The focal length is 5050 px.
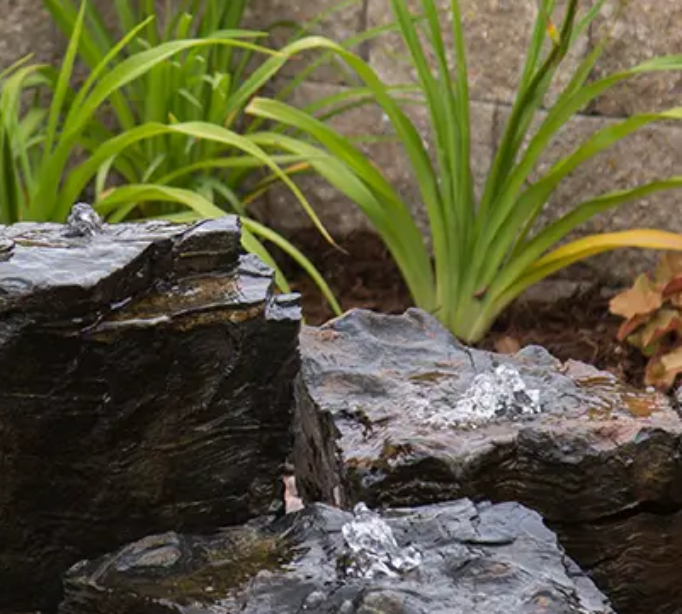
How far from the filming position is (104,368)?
646 cm

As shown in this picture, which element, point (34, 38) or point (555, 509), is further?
point (34, 38)

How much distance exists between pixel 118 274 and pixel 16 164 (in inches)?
100

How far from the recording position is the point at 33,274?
20.8 ft

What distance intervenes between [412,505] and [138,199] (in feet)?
8.28

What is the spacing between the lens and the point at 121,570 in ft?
20.8

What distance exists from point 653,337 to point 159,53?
101 cm

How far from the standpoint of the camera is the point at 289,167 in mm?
9299

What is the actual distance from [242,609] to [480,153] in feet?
12.4

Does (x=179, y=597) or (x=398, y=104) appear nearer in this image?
(x=179, y=597)

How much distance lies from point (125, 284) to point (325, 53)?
3.60 m

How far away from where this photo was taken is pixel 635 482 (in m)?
6.56

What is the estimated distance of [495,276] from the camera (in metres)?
9.17

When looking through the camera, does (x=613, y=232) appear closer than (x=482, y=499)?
No

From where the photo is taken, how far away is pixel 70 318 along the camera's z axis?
250 inches

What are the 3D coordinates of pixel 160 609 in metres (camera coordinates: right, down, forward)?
(-0.22, 0.37, 6.19)

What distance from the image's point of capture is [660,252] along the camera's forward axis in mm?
9598

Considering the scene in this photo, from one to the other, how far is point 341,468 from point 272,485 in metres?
0.21

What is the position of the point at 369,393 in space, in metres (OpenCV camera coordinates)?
(0.04, 0.12, 6.81)

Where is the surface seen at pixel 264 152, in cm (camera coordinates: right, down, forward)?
(-14, -28, 920)

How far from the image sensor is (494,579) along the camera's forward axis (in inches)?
238
